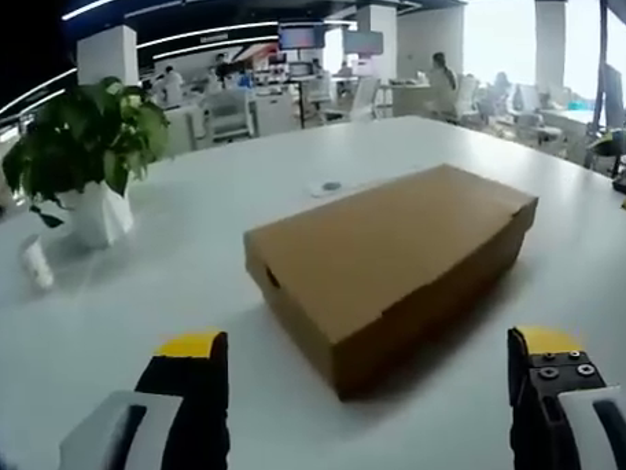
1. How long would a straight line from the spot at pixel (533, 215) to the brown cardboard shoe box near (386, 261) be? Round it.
Just about 0.2 meters.
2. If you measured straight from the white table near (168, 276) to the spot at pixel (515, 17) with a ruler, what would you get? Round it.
5.8 meters
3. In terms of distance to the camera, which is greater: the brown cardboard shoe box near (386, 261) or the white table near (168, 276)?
The white table sits farther back.
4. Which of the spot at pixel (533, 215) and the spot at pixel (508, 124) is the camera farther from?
I'd go with the spot at pixel (508, 124).
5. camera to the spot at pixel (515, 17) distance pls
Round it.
Depth: 3.0 meters.
